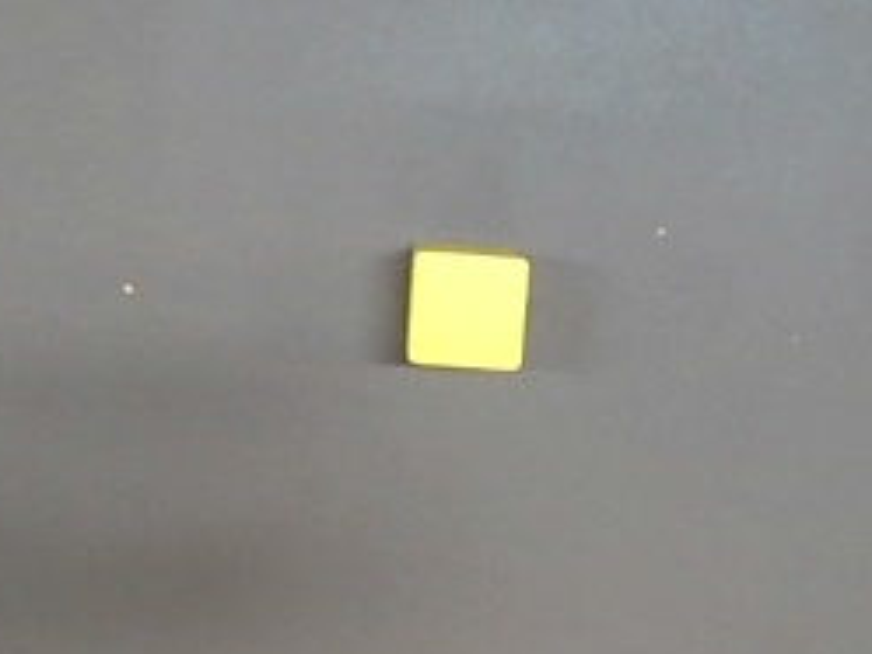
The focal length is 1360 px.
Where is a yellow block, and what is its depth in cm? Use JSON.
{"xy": [471, 292], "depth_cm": 58.8}
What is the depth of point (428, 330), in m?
0.59
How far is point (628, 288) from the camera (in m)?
0.63
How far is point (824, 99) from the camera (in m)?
0.61
